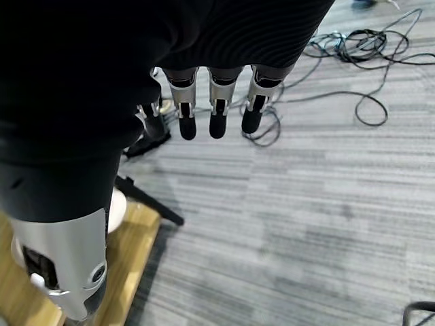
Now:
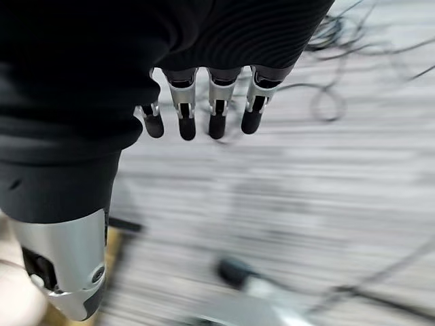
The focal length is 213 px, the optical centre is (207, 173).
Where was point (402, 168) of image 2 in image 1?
out of view
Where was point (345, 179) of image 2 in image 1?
[394, 183]
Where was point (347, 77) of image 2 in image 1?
[392, 85]
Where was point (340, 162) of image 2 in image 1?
[388, 166]
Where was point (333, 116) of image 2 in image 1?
[378, 122]
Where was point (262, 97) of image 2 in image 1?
on the gripper
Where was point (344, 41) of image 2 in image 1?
[388, 52]
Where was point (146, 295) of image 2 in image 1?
[180, 285]
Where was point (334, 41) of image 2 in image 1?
[377, 53]
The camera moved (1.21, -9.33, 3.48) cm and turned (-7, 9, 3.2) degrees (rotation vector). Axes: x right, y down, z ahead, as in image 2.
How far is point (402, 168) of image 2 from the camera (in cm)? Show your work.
Same point in image 1: out of view, so can't triangulate
Depth by eye ≈ 60.3 cm
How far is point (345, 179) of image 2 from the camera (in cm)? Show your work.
Same point in image 1: (394, 183)
Lens distortion: small
Without the rotation = (394, 183) rotated by (7, -9, -3.2) degrees = (342, 149)
Shift in y = 149 − 179 = -30 px
Pixels from centre = 149 − 173 = -24 px
Depth = (focal length × move down − pixels from centre × move ahead) ÷ shift = (213 × (-9.33) − (-24) × 3.48) ÷ (-30) = (-1987.29 − (-83.52)) ÷ (-30) = -1903.77 ÷ (-30) = 63.5 cm
